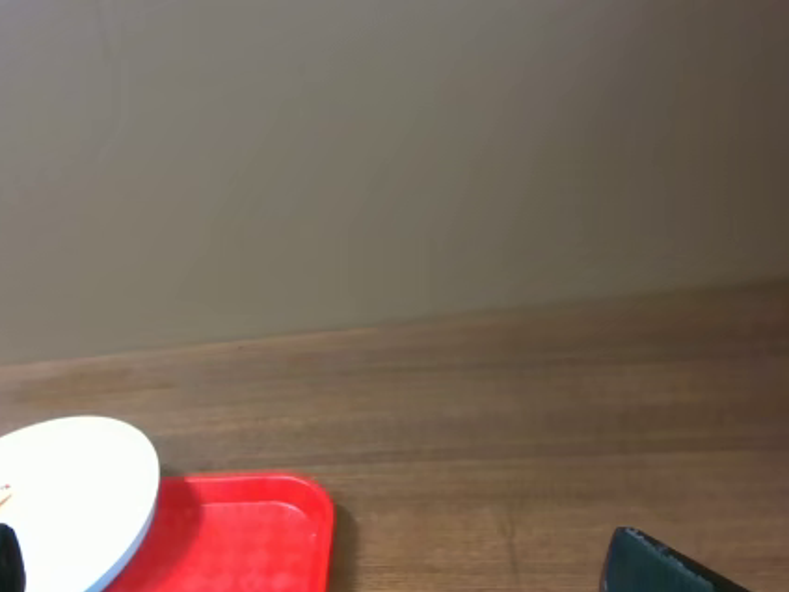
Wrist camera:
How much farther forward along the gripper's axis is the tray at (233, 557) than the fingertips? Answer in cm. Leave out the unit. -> 19.5
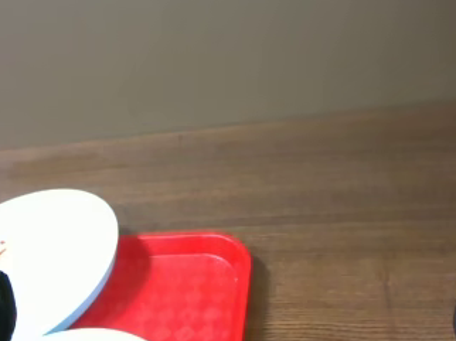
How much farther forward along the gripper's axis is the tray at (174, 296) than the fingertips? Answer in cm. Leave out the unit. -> 19.6
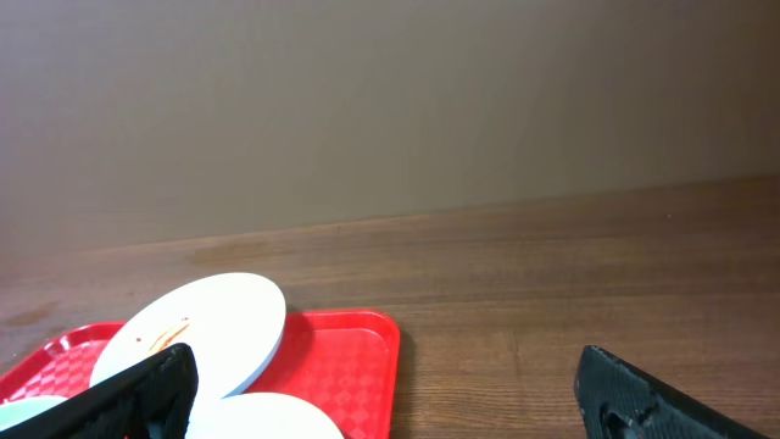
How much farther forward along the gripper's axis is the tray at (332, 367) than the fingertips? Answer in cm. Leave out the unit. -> 19.4
